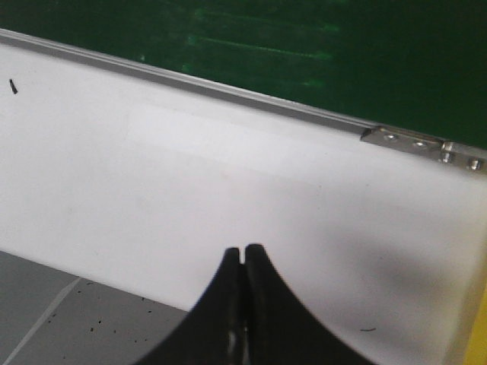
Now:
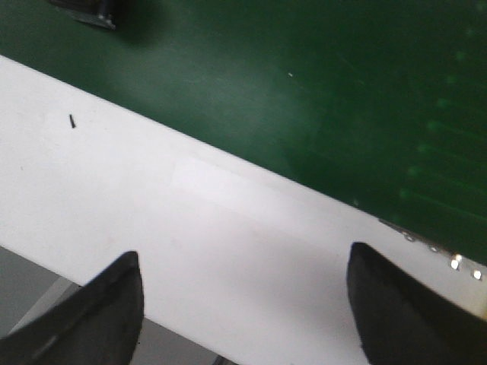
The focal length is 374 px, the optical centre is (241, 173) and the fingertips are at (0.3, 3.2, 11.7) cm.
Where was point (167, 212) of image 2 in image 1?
[127, 169]
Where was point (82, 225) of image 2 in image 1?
[37, 198]
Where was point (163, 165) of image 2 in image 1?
[116, 118]
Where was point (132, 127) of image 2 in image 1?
[76, 81]
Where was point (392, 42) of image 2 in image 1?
out of view
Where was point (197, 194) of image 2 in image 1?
[157, 144]
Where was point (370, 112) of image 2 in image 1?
out of view
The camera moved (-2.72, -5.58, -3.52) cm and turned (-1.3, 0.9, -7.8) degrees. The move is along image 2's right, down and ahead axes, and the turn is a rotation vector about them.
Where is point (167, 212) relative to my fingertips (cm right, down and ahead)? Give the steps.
In image 1: (127, 169)
Lens distortion: small
Without the rotation = (127, 169) rotated by (1.3, -0.9, 7.8) degrees = (123, 145)
Parallax in y = 145 − 212 = -67 px
Pixels from centre = 145 − 173 = -28 px
Depth = (focal length × move down − pixels from centre × move ahead) / parallax = (374 × (-5.58) − (-28) × (-3.52)) / (-67) = (-2086.92 − 98.56) / (-67) = -2185.48 / (-67) = 32.6 cm
Right of the camera = (x − centre x) × depth / focal length = (167 − 241) × 32.6 / 374 = -6.5 cm
Down from the camera = (y − centre y) × depth / focal length = (212 − 173) × 32.6 / 374 = 3.4 cm
Offset = (right, down, depth) − fingertips = (-6.5, 3.4, 32.6) − (0.3, 3.2, 11.7) = (-6.8, 0.2, 20.9) cm
Between the fingers? no
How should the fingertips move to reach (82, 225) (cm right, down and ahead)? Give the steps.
In image 1: (37, 198)
Lens distortion: small
Without the rotation = (37, 198) rotated by (1.3, -0.9, 7.8) degrees = (28, 161)
Parallax in y = 161 − 225 = -64 px
Pixels from centre = 161 − 173 = -12 px
Depth = (focal length × move down − pixels from centre × move ahead) / parallax = (374 × (-5.58) − (-12) × (-3.52)) / (-64) = (-2086.92 − 42.24) / (-64) = -2129.16 / (-64) = 33.3 cm
Right of the camera ≈ -14.0 cm
Down from the camera ≈ 4.6 cm
Offset = (right, down, depth) − fingertips = (-14.0, 4.6, 33.3) − (0.3, 3.2, 11.7) = (-14.3, 1.4, 21.6) cm
Between the fingers? no
